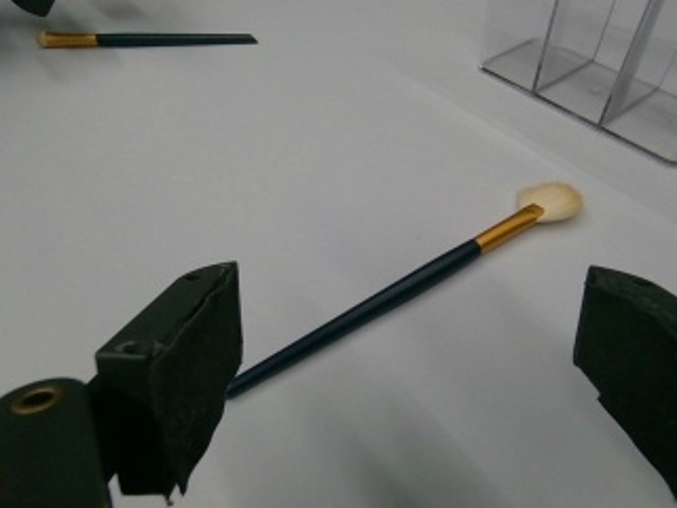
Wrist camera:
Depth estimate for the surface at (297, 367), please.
It's roughly 157 millimeters from the lens.

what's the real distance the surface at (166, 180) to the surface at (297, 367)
Roughly 124 millimeters.

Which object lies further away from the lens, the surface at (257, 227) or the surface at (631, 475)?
The surface at (257, 227) lies farther out.

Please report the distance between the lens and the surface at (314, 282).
Maybe 180 millimeters.

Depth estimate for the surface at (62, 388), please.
The surface at (62, 388) sits about 65 millimeters away.

